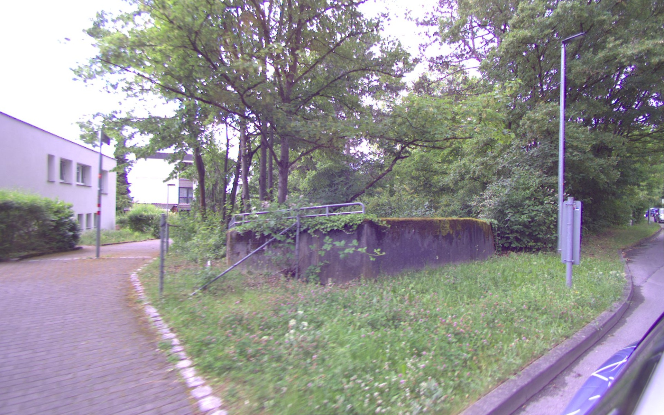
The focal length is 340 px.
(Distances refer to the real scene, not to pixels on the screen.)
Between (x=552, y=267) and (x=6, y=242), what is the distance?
11473 mm

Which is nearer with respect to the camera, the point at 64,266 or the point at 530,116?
the point at 64,266

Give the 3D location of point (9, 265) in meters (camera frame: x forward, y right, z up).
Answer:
(6.70, -6.22, -1.16)

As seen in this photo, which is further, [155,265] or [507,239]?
[507,239]

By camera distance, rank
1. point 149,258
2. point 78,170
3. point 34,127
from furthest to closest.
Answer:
point 78,170, point 34,127, point 149,258

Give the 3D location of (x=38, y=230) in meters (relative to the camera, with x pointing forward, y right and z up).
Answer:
(8.62, -7.26, -0.64)

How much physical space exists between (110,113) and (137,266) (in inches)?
278

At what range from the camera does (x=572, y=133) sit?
1026cm

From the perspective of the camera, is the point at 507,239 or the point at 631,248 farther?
the point at 631,248

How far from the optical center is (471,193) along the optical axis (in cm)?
1656

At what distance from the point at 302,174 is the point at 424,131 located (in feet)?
63.2

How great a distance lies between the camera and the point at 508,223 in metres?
10.6

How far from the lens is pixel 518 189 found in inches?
410

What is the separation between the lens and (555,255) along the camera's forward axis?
814 centimetres

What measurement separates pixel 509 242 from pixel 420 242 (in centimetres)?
516

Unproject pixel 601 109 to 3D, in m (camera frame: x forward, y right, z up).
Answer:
(12.04, 9.59, 3.17)

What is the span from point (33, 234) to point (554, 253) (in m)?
13.6

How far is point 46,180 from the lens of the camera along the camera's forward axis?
14.4 metres

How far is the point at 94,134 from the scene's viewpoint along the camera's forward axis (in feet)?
36.7

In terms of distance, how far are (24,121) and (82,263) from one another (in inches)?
364

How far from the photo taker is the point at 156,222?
23.3 m

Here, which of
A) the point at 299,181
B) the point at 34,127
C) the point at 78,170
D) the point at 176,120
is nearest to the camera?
the point at 176,120

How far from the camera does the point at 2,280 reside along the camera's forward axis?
5586mm
